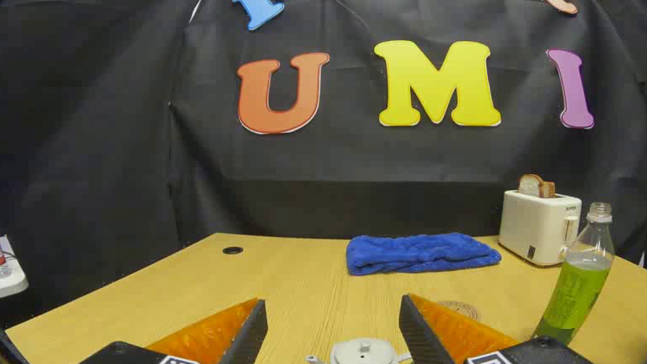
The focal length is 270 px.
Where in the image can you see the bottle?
(576, 275)

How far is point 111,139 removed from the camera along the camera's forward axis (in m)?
0.596

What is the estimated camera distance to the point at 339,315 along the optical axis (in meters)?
0.325

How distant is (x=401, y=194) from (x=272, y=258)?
1.173ft

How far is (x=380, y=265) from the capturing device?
1.506 ft

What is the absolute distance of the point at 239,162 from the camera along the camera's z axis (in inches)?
29.52

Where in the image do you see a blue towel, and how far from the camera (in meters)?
(418, 253), 0.469 meters

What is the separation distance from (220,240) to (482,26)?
1.044m

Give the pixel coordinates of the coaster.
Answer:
(460, 309)

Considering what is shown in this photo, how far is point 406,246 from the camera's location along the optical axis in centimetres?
50.8

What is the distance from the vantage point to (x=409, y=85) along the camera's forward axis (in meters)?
0.641

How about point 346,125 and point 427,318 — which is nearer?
point 427,318

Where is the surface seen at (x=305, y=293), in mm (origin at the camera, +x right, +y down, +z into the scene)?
(-29, 203, 396)

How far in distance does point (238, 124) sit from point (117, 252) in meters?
0.585

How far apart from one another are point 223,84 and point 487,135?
793 millimetres

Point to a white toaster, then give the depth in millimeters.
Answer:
(537, 225), 402 millimeters

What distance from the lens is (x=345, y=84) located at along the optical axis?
0.693 m

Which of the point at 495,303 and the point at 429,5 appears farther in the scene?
the point at 429,5

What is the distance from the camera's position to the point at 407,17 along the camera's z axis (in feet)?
2.083

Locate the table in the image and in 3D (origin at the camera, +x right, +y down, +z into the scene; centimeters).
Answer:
(296, 288), at (-4.5, 20.0, 41.2)

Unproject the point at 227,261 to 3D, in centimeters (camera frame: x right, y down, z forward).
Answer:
(-20.7, 19.1, 52.4)
